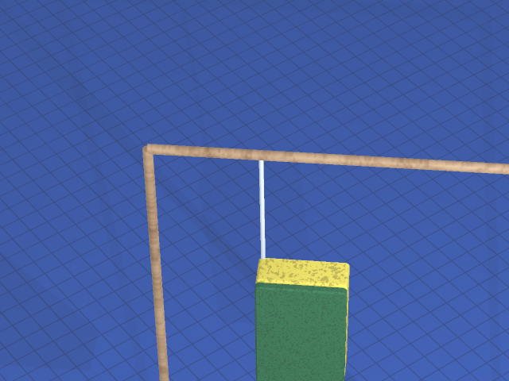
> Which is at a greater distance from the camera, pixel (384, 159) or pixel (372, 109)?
pixel (372, 109)
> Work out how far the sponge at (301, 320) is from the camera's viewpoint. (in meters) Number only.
1.27
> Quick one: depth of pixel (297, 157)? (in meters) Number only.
1.21
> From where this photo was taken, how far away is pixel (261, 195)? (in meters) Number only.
1.23
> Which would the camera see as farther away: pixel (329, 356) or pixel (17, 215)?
pixel (17, 215)
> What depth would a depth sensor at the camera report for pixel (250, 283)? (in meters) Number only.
1.64
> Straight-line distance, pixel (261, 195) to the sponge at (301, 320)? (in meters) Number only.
0.09
